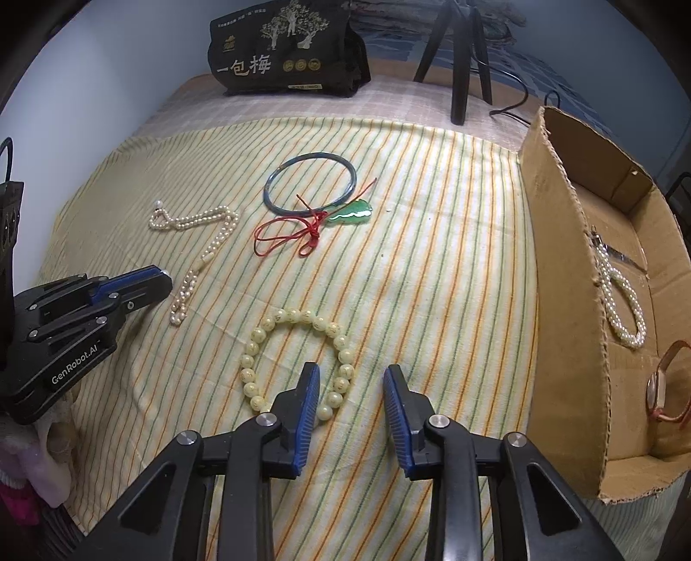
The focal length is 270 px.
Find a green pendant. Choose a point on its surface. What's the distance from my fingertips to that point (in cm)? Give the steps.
Where the fingertips would meet: pixel (349, 373), depth ≈ 12.9 cm
Green pendant: pixel (358, 211), depth ≈ 16.4 cm
Forward = object depth − fingertip depth = 16.4 − 12.9 = 3.5 cm
Right of the fingertips ≈ 0.6 cm
Down from the fingertips ≈ -9.4 cm
Straight-line distance = √(forward² + right² + down²) = √(3.5² + 0.6² + (-9.4)²) = 10.0 cm
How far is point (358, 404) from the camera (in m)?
0.119
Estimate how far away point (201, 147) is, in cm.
22.1
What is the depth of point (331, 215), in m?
0.164
